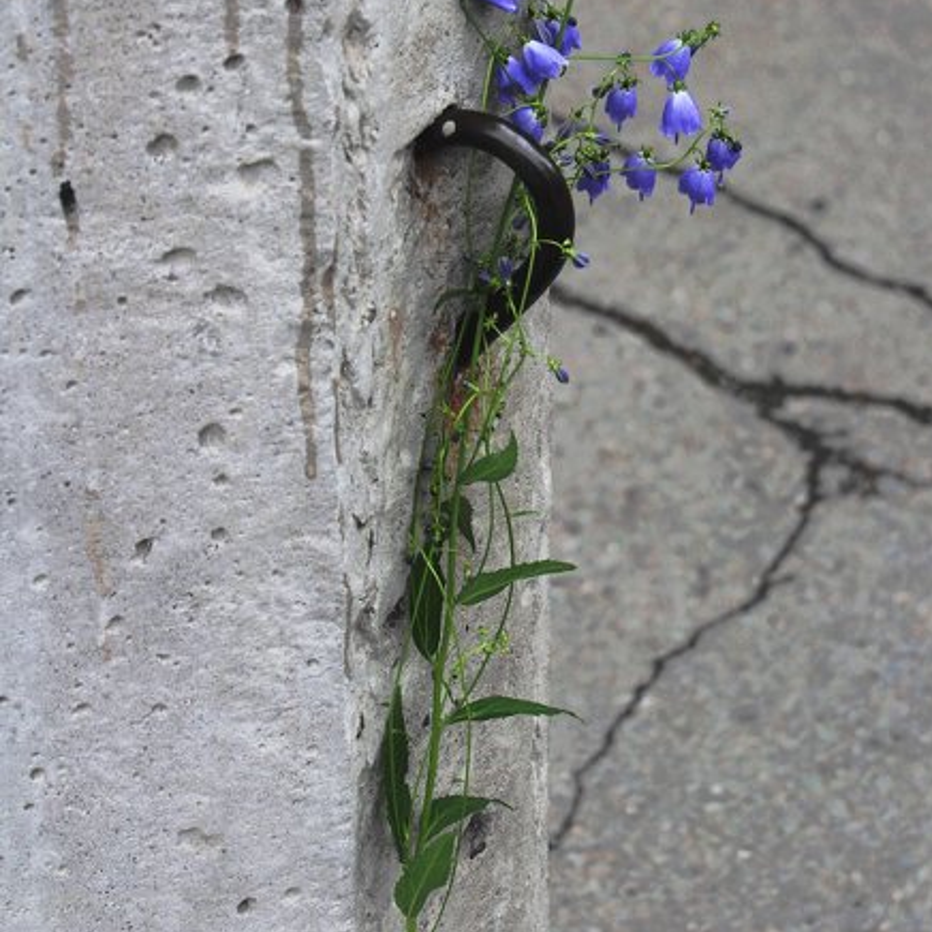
Could you tell me the width of the black metal ring at pixel (541, 197) (m)? Tell me briefly.
Somewhere near 0.08 meters.
How long is the green leaf at pixel (396, 774) in reality (m)? Tell me briefly.
Estimated 0.07 meters.
Estimate how far from the lens the black metal ring at pixel (541, 197) is. In m, please. Tell me briefly.
Somewhere near 1.44 meters.
How far away does the green leaf at pixel (396, 774) sit from the point where this was shot (m)? Tell me briefly.
Close to 1.52 meters.
How far apart, point to point, are the black metal ring at pixel (541, 197) and the green leaf at pixel (396, 774) (m)? Tell me briefly.
They're about 0.26 meters apart.
What's the z-distance of the bellflower plant at pixel (593, 167) from the camera (m)? Tell me briefly.
Estimated at 1.53 meters.
